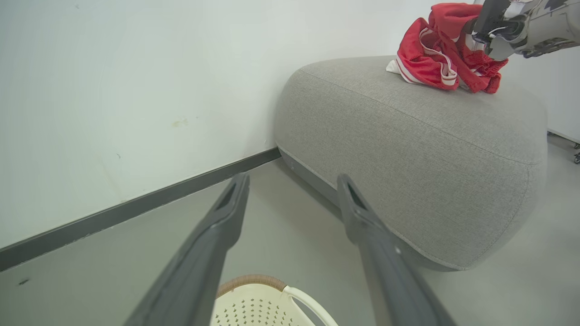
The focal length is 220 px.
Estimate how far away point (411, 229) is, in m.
0.418
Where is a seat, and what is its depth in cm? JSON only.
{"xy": [408, 135], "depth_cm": 38.2}
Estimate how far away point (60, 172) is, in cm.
38.3
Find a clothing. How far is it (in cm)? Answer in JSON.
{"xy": [430, 59], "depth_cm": 42.1}
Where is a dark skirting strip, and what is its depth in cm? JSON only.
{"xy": [135, 206], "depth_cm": 51.9}
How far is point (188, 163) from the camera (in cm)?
56.5
